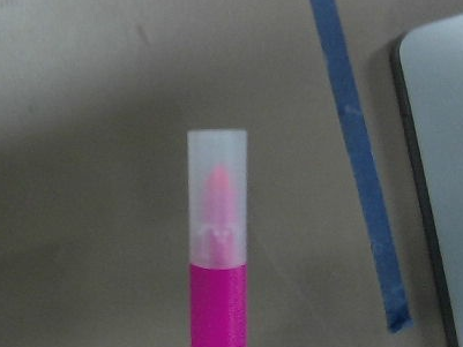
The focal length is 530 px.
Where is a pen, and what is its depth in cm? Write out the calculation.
Location: (217, 152)
Endpoints: (191, 311), (245, 311)
Span in pixels = 245 − 191 = 54 px
Physical span ≈ 1.5 cm
Distance from the camera = focal length × physical span / span in pixels = 530 × 1.5 / 54 = 14.7 cm
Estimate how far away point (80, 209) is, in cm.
20.5
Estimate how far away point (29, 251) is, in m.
0.207
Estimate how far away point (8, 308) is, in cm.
21.1
